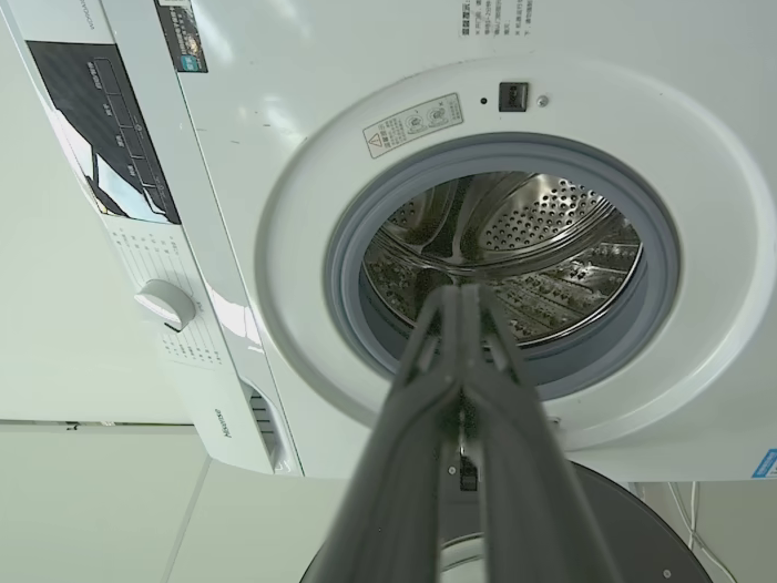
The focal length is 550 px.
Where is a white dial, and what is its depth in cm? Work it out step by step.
Pixel: (160, 296)
Edge pixels: (145, 284), (189, 320)
Size in pixels = sqrt((189 - 145)^2 + (320 - 284)^2) = 57 px
Real size ≈ 5.3 cm
Distance from the camera = focal length * real size / size in pixels = 550 * 5.3 / 57 = 51.1 cm
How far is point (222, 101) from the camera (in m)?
0.405
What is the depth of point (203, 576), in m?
1.110
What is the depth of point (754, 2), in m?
0.355
